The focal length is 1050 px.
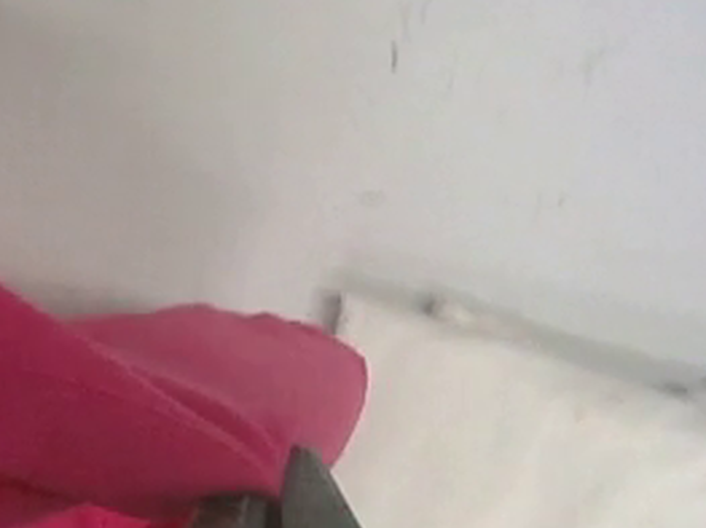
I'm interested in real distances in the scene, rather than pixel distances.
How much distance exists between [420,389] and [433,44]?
172 millimetres

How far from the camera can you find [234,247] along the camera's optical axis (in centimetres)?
46.0

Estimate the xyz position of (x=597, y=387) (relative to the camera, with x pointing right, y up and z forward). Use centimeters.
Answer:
(10.3, -5.3, 45.0)

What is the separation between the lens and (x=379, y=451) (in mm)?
425

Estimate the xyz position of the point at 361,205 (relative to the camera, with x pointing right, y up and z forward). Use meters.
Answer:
(0.003, 0.026, 0.482)

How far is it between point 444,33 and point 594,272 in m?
0.135

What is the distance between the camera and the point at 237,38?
1.560 feet

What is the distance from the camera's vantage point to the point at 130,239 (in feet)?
1.462

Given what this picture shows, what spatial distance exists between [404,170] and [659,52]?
15.5 centimetres

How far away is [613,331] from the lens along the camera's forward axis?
0.514m

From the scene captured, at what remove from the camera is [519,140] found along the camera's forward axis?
51.4 centimetres

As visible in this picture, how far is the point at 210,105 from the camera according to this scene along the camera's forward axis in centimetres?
46.6

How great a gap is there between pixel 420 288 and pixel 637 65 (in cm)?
16.6

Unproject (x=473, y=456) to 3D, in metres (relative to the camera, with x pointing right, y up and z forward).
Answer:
(0.050, -0.080, 0.433)

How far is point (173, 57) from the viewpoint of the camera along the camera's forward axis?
46.4 centimetres

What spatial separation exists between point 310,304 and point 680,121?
21.8 centimetres

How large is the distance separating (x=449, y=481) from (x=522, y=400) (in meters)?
0.046

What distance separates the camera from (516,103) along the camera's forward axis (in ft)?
1.694
